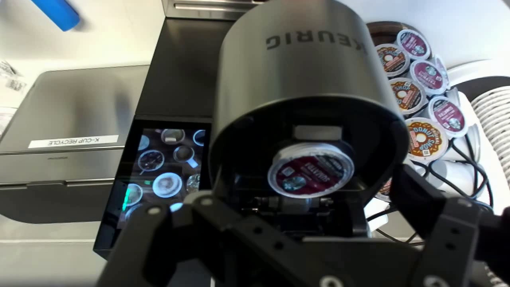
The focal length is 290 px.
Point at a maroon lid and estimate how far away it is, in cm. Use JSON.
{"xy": [310, 171], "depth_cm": 17.3}
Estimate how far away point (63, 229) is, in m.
0.574
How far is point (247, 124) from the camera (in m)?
0.150
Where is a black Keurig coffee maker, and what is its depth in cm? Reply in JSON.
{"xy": [303, 67], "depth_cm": 14.8}
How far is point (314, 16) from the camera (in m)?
0.171
